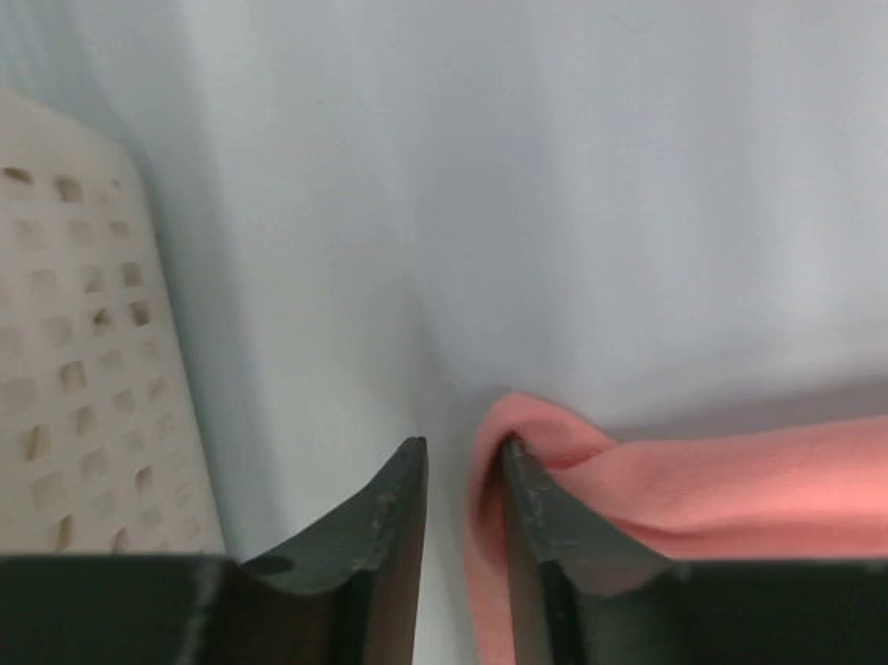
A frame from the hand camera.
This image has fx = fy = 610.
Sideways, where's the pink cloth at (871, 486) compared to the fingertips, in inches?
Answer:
Right 3.0 in.
